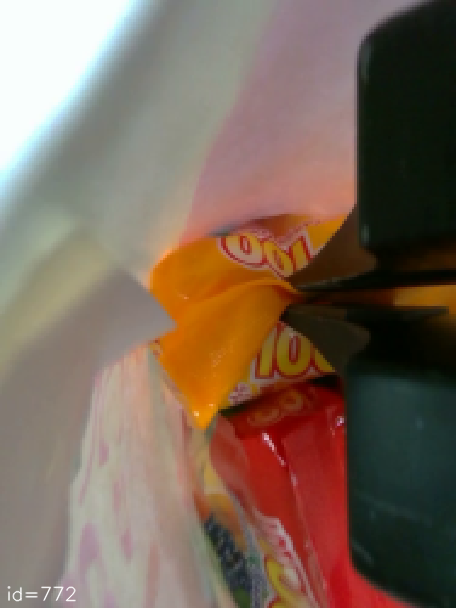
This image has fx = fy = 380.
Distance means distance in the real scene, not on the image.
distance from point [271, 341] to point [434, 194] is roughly 11 cm
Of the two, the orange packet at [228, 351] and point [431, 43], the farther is the orange packet at [228, 351].
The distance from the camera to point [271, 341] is 13 cm.
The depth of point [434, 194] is 3 cm.
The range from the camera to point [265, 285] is 13 cm.
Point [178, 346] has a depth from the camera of 13 cm.
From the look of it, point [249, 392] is 13 cm from the camera.
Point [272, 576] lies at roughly 12 cm from the camera.
